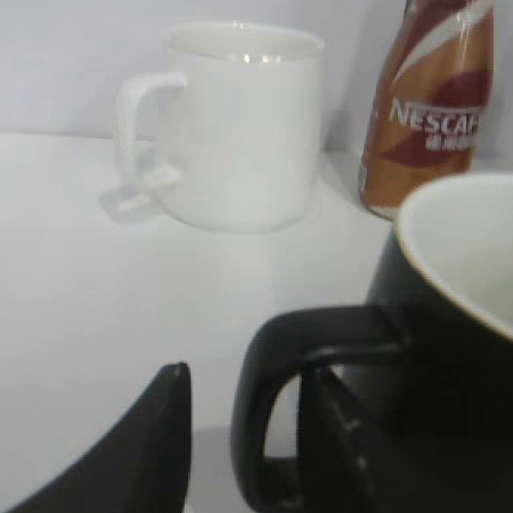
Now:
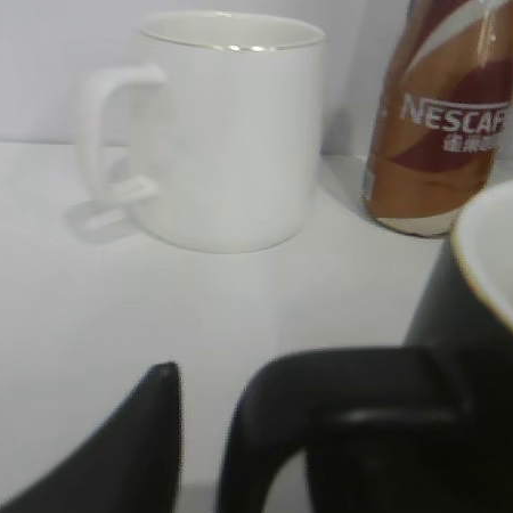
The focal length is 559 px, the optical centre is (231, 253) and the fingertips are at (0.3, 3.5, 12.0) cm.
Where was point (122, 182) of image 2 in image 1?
[150, 171]
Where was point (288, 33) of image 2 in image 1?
[293, 45]
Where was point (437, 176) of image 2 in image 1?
[420, 170]
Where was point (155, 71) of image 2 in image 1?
[179, 76]
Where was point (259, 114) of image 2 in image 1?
[266, 116]
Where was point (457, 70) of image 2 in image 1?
[438, 78]
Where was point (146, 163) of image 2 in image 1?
[171, 155]
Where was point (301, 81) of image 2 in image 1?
[302, 88]
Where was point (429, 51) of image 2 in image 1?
[413, 62]
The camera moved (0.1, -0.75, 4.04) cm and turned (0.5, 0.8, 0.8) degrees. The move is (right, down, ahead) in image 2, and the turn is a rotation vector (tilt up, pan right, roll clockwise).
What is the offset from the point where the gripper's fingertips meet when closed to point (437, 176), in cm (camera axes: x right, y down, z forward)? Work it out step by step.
Same point in image 1: (420, 170)
Lens distortion: small
With the camera's turn undone = (420, 170) rotated by (-0.5, -0.8, -0.8) degrees = (410, 173)
Parallax in x = 410 - 437 = -27 px
Pixels from centre = 410 - 231 = 179 px
Depth = (focal length × move right - pixels from centre × move ahead) / parallax = (559 × 0.1 - 179 × 4.04) / (-27) = (55.9 - 723.16) / (-27) = -667.26 / (-27) = 24.7 cm
Right of the camera = (x - centre x) × depth / focal length = (437 - 231) × 24.7 / 559 = 9.1 cm
Down from the camera = (y - centre y) × depth / focal length = (176 - 253) × 24.7 / 559 = -3.4 cm
Offset = (right, down, depth) - fingertips = (9.1, -3.4, 24.7) - (0.3, 3.5, 12.0) = (8.8, -6.9, 12.7) cm
Between the fingers? no
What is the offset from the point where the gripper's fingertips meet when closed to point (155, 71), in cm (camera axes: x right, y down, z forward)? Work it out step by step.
Same point in image 1: (179, 76)
Lens distortion: small
With the camera's turn undone = (179, 76) rotated by (-0.5, -0.8, -0.8) degrees = (169, 82)
Parallax in x = 169 - 155 = 14 px
Pixels from centre = 169 - 231 = -62 px
Depth = (focal length × move right - pixels from centre × move ahead) / parallax = (559 × 0.1 - (-62) × 4.04) / 14 = (55.9 - (-250.48)) / 14 = 306.38 / 14 = 21.9 cm
Right of the camera = (x - centre x) × depth / focal length = (155 - 231) × 21.9 / 559 = -3.0 cm
Down from the camera = (y - centre y) × depth / focal length = (71 - 253) × 21.9 / 559 = -7.1 cm
Offset = (right, down, depth) - fingertips = (-3.0, -7.1, 21.9) - (0.3, 3.5, 12.0) = (-3.3, -10.6, 9.9) cm
Between the fingers? no
